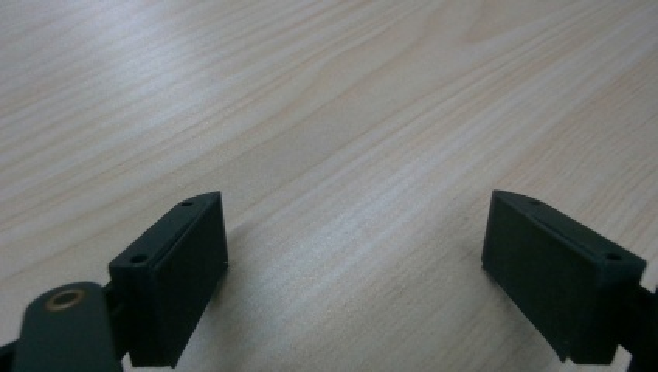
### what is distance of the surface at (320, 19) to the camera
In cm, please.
16.4

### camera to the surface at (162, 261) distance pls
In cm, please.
6.2

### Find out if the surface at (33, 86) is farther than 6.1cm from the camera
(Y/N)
Y

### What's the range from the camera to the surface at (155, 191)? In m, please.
0.118

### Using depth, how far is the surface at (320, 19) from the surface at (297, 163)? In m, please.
0.084

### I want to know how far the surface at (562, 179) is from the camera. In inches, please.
4.8

